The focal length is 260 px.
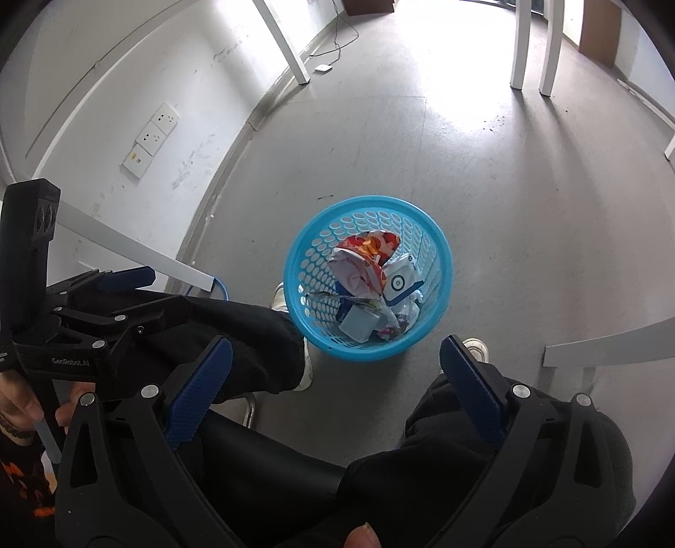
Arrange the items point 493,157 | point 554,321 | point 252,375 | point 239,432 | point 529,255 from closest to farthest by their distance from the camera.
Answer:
1. point 239,432
2. point 252,375
3. point 554,321
4. point 529,255
5. point 493,157

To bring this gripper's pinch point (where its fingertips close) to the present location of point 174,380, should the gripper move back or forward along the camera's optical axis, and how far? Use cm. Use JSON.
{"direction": "back", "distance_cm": 5.5}

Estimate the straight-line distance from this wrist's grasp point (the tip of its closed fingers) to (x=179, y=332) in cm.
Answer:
22.7

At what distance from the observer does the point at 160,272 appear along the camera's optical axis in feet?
1.938

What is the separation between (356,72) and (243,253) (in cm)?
101.3

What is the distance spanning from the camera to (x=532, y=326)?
487mm

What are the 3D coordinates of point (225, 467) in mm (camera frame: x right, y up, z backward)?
(-102, -186, -173)

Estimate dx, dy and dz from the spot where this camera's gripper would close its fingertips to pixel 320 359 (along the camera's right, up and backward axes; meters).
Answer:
(-0.038, -0.191, -0.492)

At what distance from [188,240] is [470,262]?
2.985 feet

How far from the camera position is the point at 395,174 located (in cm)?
73.9

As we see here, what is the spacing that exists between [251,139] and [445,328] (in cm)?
105.0

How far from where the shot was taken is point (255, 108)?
0.988 metres

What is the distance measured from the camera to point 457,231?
62.8 centimetres

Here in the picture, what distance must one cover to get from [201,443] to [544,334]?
2.303ft

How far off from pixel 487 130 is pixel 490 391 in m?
0.947

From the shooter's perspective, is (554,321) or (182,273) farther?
(182,273)

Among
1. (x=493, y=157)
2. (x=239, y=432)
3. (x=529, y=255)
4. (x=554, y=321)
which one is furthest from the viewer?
(x=493, y=157)

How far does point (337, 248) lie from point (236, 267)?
1.539ft

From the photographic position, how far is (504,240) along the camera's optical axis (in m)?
0.578

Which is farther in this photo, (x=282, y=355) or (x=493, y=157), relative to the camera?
(x=493, y=157)

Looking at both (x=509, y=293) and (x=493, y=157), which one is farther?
(x=493, y=157)

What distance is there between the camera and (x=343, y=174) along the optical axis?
0.795 metres

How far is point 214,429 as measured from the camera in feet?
0.695

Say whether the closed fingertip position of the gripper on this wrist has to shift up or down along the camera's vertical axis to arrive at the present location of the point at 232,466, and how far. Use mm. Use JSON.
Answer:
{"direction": "down", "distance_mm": 148}

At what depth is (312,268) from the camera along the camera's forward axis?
0.492m

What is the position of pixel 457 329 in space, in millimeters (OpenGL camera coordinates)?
(286, -143, -549)

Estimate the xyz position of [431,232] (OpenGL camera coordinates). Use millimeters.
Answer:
(154, 57, -395)
